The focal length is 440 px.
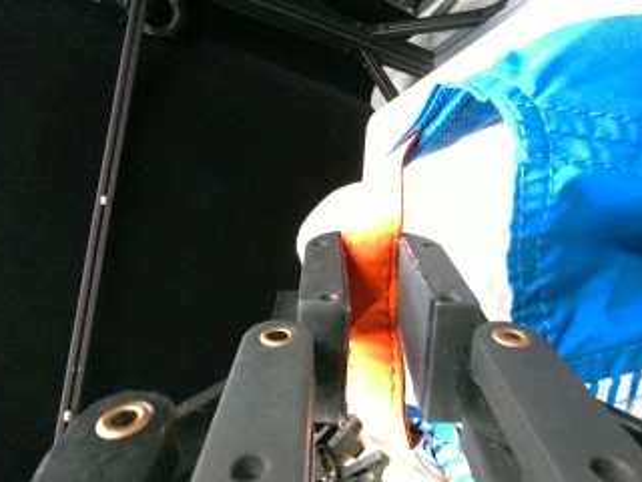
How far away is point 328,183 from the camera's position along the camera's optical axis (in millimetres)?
1365

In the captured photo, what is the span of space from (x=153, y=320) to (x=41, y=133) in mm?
516

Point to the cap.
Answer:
(632, 201)

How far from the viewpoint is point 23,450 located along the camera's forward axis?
970mm

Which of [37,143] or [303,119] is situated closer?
[37,143]

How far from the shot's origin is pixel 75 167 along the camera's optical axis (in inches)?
41.62

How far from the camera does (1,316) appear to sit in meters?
0.977

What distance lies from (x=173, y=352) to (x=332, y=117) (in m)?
0.843

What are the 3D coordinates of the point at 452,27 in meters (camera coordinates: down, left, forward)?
(-0.711, -0.439, 1.432)

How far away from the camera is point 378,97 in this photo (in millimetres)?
1464

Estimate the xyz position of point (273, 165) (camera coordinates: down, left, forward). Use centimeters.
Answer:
(-22.2, 13.7, 129.4)

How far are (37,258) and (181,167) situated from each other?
1.314 feet

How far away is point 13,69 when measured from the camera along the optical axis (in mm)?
1031

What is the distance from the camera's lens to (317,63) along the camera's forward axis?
4.618 feet

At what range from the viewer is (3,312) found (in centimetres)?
97.9

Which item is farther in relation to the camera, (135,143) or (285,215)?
(285,215)

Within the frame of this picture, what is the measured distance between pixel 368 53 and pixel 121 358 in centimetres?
115.9

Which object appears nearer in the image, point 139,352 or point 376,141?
point 376,141
